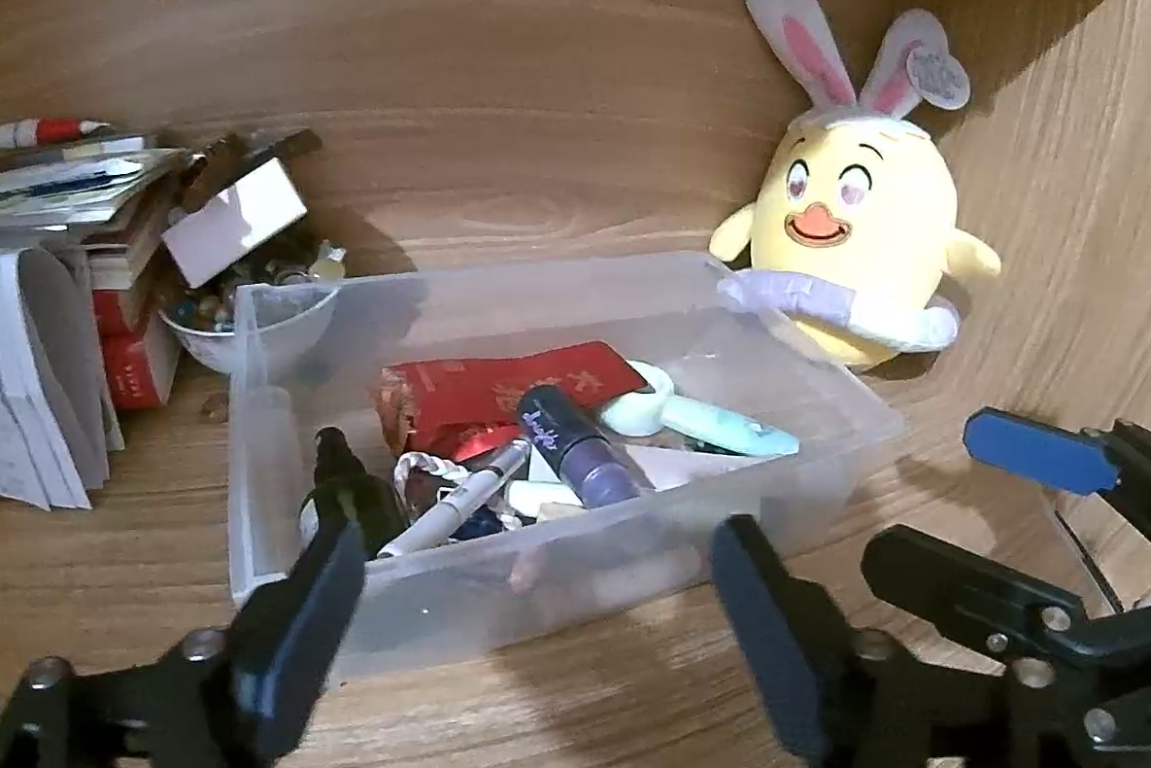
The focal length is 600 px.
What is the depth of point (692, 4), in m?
0.332
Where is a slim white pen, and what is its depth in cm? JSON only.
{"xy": [458, 506], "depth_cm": 20.7}
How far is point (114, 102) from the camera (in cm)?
25.4
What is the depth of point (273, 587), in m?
0.082
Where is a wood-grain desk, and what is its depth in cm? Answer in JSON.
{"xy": [541, 764], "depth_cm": 17.0}
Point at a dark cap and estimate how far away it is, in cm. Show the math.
Location: (585, 448)
Edge pixels: (552, 468), (598, 431)
Span in pixels = √((598 − 552)² + (468 − 431)²) = 59 px
Real span ≈ 2.3 cm
Depth = focal length × real span ÷ span in pixels = 600 × 2.3 ÷ 59 = 23.4 cm
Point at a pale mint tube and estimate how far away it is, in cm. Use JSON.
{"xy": [721, 429], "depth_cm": 27.5}
